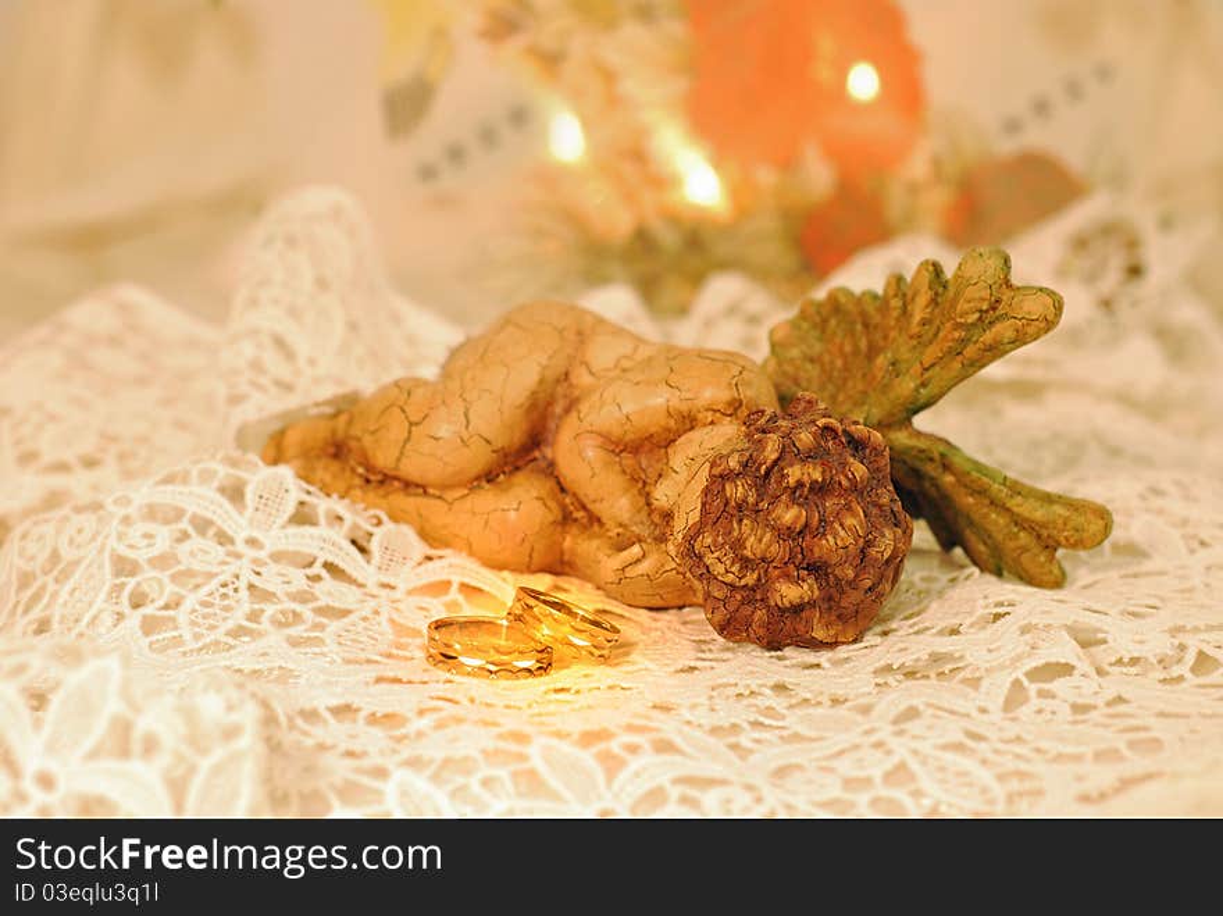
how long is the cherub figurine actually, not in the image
~137 millimetres
